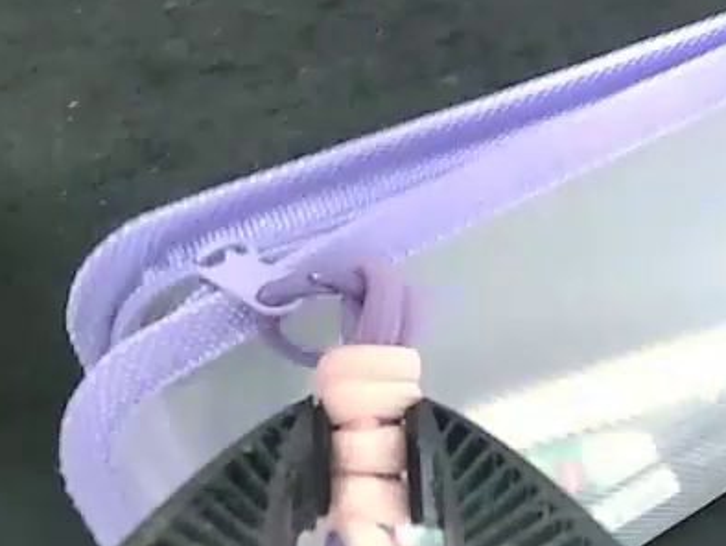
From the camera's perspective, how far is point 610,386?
236mm

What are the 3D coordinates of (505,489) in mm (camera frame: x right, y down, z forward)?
(19, 29, 109)

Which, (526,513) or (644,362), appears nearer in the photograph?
(526,513)

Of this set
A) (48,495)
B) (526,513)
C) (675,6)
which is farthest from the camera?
(675,6)

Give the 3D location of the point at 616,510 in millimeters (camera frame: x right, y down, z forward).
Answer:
(71, 67, 229)

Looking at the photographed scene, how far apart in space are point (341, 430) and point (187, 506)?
0.03 meters

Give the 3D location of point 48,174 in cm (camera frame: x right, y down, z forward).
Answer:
(-8.3, -2.6, 23.1)

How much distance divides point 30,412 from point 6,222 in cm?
5.0

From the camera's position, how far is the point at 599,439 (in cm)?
23.2

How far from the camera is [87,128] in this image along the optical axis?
0.24 metres

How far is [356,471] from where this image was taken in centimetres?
12.9

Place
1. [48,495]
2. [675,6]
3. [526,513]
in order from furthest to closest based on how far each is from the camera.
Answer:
[675,6]
[48,495]
[526,513]

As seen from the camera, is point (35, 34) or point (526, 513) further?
point (35, 34)

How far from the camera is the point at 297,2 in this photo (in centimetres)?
25.7

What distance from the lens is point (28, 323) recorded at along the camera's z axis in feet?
0.72

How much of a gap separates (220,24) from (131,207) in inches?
2.43

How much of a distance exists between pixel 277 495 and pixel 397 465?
24 millimetres

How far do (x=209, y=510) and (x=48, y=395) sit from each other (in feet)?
0.40

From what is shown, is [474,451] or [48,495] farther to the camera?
[48,495]

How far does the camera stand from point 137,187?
0.23 meters

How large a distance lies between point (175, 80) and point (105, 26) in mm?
24

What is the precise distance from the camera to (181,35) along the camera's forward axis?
0.25 metres

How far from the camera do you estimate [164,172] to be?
23.5 cm
